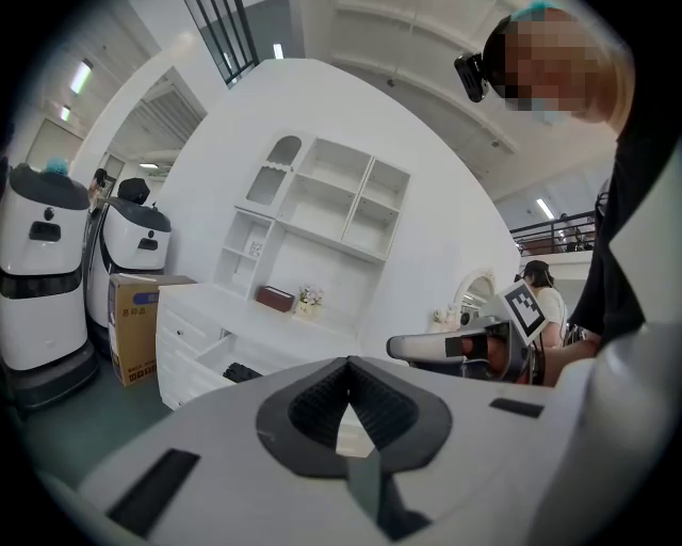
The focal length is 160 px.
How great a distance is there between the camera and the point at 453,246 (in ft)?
4.001

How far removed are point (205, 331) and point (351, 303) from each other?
34.62 inches

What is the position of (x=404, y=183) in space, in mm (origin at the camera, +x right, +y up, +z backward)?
(443, 649, -1036)

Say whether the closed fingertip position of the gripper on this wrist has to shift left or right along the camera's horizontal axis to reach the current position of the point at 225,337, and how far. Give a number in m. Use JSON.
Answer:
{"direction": "left", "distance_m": 0.457}

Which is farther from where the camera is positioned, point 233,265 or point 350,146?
point 233,265

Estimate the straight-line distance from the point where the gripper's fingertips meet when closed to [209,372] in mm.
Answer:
434

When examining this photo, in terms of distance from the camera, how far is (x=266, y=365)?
0.570 meters

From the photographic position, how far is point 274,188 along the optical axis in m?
0.882

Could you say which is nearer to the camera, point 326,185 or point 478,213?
point 326,185

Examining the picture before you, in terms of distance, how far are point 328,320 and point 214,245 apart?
3.533 feet

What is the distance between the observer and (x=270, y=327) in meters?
0.659

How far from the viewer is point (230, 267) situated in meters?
1.002

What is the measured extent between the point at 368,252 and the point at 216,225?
47.62 inches

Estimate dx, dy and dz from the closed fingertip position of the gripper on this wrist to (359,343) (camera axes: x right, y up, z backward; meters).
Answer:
(0.086, -0.348, -0.759)

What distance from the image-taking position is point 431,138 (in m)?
1.231

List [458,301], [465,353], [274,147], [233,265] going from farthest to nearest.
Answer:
1. [458,301]
2. [233,265]
3. [274,147]
4. [465,353]

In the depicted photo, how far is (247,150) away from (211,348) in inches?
61.31

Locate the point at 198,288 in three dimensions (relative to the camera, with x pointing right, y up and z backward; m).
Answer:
(-0.783, -0.082, -0.698)

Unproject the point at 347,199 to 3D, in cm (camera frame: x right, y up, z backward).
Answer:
(3.1, 49.0, -101.3)

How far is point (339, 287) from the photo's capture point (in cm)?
113.8

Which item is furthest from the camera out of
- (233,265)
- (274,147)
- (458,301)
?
(458,301)

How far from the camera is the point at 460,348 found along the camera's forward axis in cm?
13.3

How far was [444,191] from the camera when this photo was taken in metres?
1.223

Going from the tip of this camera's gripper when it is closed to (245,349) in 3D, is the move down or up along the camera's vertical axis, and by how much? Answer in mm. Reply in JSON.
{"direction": "down", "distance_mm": 266}

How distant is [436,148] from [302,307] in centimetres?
189.8

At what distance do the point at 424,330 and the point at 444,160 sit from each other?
1.614 m

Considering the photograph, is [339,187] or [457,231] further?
[457,231]
